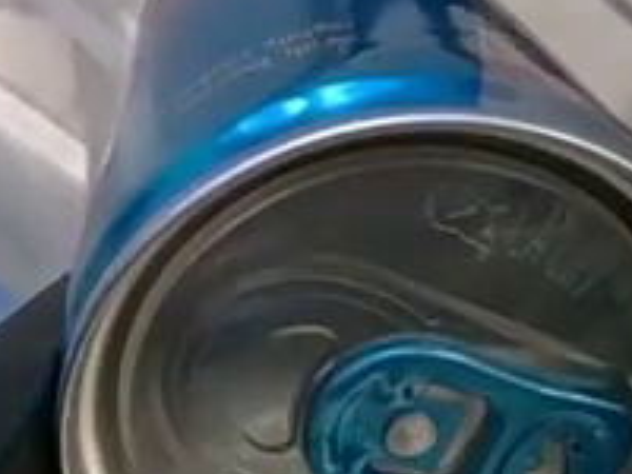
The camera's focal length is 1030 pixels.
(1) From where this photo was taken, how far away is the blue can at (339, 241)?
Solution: 7.8 cm.
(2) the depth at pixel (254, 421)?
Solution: 8.3 cm.
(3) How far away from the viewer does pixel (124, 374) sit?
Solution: 8.0 cm.
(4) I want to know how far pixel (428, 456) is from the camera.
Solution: 8.4 cm.
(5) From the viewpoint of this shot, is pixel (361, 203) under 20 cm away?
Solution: Yep.
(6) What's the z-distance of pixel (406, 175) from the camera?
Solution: 7.6 cm.
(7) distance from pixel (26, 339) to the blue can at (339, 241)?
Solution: 2.9 cm.
